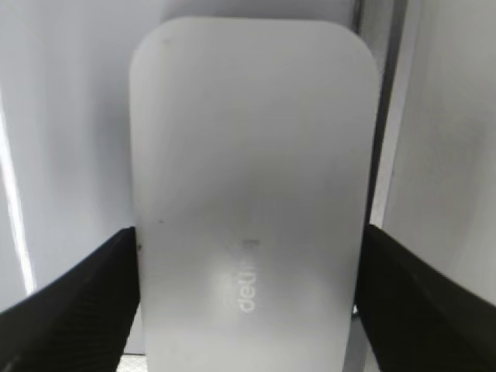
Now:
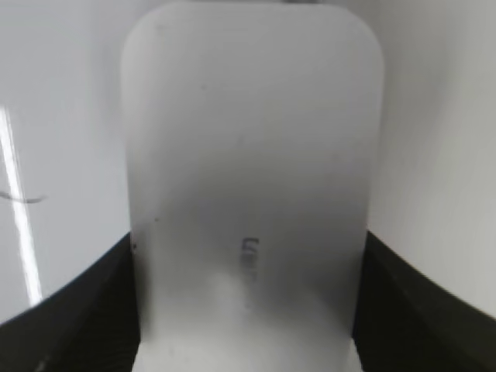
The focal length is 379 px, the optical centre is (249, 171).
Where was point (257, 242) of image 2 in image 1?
moved
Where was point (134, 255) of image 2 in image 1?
on the gripper
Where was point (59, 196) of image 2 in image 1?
out of view
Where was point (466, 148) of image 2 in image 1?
out of view
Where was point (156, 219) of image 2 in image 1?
moved
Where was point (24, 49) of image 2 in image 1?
out of view
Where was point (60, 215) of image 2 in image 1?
out of view
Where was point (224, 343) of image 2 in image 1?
out of view
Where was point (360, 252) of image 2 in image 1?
on the gripper
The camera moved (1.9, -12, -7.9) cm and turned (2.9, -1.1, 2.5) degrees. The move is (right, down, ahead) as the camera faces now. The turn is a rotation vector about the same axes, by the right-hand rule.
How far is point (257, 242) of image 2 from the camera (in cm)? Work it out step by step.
Same point in image 1: it moved, so can't triangulate
Estimated depth ≈ 9.7 cm
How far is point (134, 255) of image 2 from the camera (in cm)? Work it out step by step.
Same point in image 1: it moves with the camera, so can't triangulate
Estimated depth ≈ 10.0 cm
